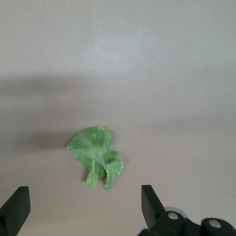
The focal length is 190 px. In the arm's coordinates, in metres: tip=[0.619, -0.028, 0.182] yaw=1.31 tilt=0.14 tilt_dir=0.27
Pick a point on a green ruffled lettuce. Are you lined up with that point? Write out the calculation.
Green ruffled lettuce: at (97, 157)
Spot straight below the gripper: (84, 127)
Error right in the picture ≈ 0.022 m
Error up in the picture ≈ -0.048 m
Picture right, in the arm's axes = (cos(yaw), sin(yaw)) = (cos(1.31), sin(1.31)) = (0.258, 0.966)
Picture up, in the arm's axes = (-sin(yaw), cos(yaw)) = (-0.966, 0.258)
Move = error right · picture right + error up · picture up = 0.022 · (0.258, 0.966) + (-0.048) · (-0.966, 0.258) = (0.052, 0.009) m
New position = tip + move = (0.619, -0.028) + (0.052, 0.009) = (0.671, -0.019) m
Length of the move = √(0.052² + 0.009²) = 0.053 m
Lined up (within 0.02 m)? 0.053 ≥ 0.02, so no
